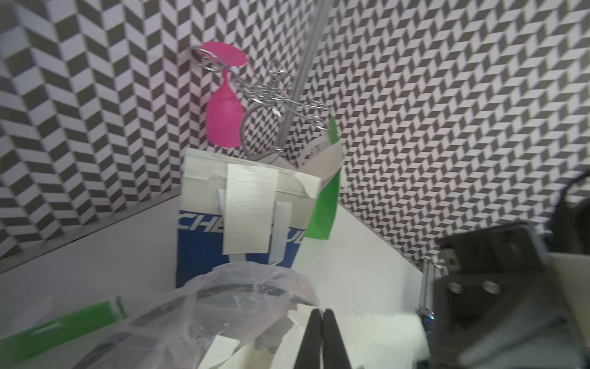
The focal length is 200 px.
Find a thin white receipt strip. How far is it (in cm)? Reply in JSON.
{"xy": [250, 183], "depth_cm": 29.1}
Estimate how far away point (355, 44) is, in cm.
59.6
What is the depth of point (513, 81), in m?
0.486
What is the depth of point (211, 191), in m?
0.280
